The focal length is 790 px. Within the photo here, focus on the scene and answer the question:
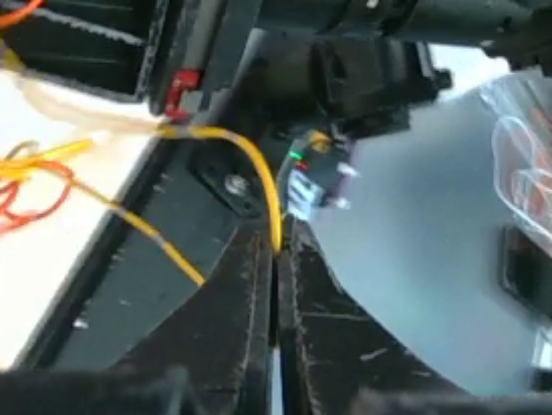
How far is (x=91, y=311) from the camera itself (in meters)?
0.465

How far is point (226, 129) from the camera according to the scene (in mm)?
553

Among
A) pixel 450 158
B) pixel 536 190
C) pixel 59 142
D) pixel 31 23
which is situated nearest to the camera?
pixel 31 23

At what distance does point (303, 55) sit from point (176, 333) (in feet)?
1.532

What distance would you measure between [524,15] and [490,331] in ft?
1.935

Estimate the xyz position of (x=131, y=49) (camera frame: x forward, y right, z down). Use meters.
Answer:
(0.244, -0.045, -0.050)

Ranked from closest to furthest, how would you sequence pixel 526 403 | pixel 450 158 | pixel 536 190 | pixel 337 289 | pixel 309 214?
pixel 526 403, pixel 337 289, pixel 309 214, pixel 450 158, pixel 536 190

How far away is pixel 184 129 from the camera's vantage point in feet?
1.746

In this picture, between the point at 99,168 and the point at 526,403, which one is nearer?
the point at 526,403

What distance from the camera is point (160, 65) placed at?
9.38 inches

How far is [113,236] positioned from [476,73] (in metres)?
0.244

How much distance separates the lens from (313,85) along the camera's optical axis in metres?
0.533

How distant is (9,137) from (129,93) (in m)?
0.214

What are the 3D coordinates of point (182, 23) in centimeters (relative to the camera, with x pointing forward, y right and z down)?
(22.3, -2.7, -5.3)

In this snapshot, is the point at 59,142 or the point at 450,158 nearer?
the point at 59,142

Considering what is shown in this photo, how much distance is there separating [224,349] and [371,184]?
0.611 m

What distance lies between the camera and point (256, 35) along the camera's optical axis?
588 millimetres

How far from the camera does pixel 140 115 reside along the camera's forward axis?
0.511m

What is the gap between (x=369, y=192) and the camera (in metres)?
0.688

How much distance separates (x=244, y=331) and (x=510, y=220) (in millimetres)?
815

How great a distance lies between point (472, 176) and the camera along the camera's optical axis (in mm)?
823

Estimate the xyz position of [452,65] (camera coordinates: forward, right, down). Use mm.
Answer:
(476, 108, -87)
